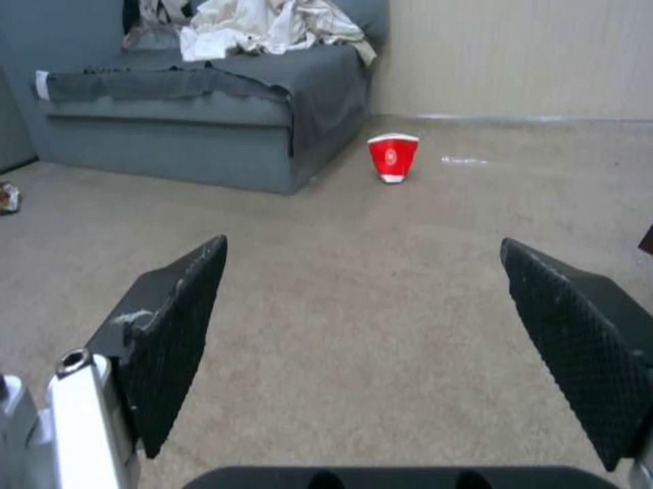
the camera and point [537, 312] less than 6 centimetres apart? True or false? False
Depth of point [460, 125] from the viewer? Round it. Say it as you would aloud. One hundred thirty-nine centimetres
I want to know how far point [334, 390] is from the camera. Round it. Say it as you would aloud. Forty-eight centimetres
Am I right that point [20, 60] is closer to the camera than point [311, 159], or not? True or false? False
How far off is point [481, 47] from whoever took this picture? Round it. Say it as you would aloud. One hundred thirty-four centimetres
